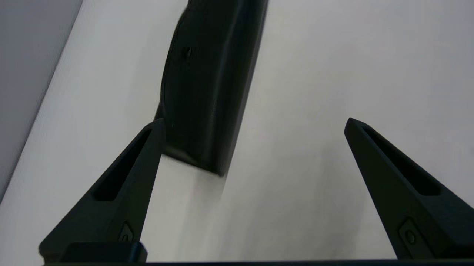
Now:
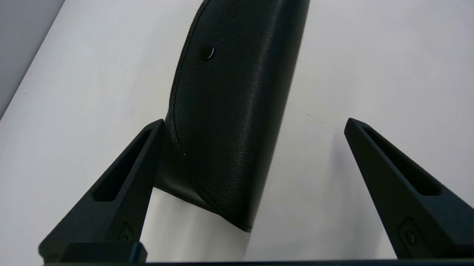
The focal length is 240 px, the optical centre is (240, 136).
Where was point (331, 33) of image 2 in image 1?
[286, 29]
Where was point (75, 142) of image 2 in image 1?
[95, 123]
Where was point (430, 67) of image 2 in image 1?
[362, 53]
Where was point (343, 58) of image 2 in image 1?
[295, 49]
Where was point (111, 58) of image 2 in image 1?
[117, 57]
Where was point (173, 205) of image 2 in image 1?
[170, 165]
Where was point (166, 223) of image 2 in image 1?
[165, 178]
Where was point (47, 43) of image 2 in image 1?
[67, 48]
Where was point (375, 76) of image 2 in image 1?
[320, 62]
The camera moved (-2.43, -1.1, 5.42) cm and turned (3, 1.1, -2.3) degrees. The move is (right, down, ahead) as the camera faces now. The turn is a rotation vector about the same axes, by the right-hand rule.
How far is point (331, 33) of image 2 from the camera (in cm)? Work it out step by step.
Same point in image 1: (286, 29)
Lens distortion: small
Without the rotation = (286, 29) rotated by (-3, -1.1, 2.3) degrees = (284, 46)
Shift in x = 284 − 331 = -47 px
Pixels from centre = 284 − 240 = 44 px
Depth = (focal length × move right − pixels from centre × move ahead) / shift = (240 × (-2.43) − 44 × 5.42) / (-47) = (-583.2 − 238.48) / (-47) = -821.68 / (-47) = 17.5 cm
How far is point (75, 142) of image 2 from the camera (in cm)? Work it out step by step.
Same point in image 1: (95, 123)
Lens distortion: small
Without the rotation = (95, 123) rotated by (-3, -1.1, 2.3) degrees = (89, 130)
Shift in x = 89 − 75 = 14 px
Pixels from centre = 89 − 240 = -151 px
Depth = (focal length × move right − pixels from centre × move ahead) / shift = (240 × (-2.43) − (-151) × 5.42) / 14 = (-583.2 − (-818.42)) / 14 = 235.22 / 14 = 16.8 cm
